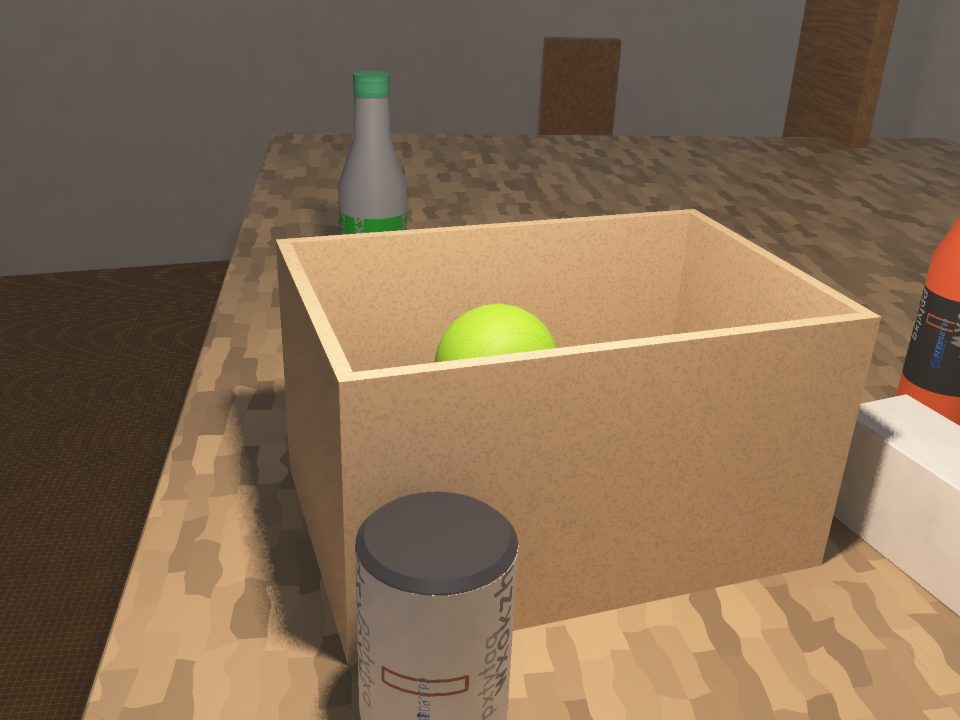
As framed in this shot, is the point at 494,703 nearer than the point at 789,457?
Yes

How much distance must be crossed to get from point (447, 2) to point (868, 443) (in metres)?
2.979

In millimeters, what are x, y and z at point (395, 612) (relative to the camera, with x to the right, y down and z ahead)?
(-36, 109, 411)

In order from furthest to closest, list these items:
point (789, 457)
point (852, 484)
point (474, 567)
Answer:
1. point (852, 484)
2. point (789, 457)
3. point (474, 567)

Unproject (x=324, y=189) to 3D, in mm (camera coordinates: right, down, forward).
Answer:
(-211, -231, 1293)

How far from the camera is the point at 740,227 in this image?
1.210m

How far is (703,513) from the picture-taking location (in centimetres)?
54.5

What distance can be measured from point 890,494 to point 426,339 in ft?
1.032

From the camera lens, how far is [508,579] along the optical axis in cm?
42.2

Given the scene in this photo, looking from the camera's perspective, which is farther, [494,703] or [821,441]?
[821,441]

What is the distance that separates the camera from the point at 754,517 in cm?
56.0

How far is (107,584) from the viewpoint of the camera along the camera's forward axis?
184.1cm

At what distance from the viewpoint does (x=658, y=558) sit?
1.800 feet

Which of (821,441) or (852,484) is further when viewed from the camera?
(852,484)

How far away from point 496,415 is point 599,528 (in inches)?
4.05

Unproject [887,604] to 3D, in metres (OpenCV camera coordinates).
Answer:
(0.242, 0.145, 0.568)

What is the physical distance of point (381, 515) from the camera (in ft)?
1.454

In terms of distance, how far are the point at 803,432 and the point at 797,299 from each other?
0.086 m

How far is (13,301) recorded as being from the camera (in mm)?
3033

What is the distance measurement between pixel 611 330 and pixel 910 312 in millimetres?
439

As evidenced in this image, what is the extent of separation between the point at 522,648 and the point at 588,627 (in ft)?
0.138

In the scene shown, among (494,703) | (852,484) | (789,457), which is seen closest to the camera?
(494,703)

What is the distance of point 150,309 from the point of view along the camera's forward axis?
301.5 centimetres
